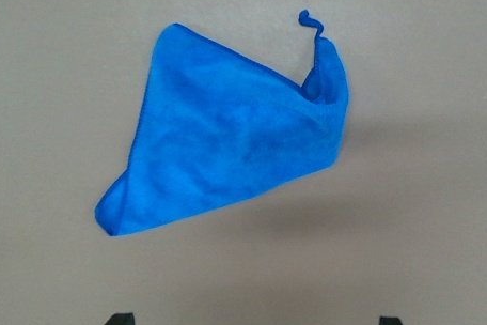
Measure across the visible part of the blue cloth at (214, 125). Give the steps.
Physical span ≈ 19.1 cm
Edge pixels: (185, 27), (237, 201)
Span in the image = √((237 - 185)² + (201 - 27)²) = 182 px
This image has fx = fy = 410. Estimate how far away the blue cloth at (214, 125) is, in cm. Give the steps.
Depth = focal length · physical span / span in the image = 410 · 19.1 / 182 = 43.0 cm
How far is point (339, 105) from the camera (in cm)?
41.8
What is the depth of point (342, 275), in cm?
48.7
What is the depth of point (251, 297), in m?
0.495
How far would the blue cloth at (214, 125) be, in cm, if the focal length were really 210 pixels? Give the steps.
Depth = focal length · physical span / span in the image = 210 · 19.1 / 182 = 22.0 cm
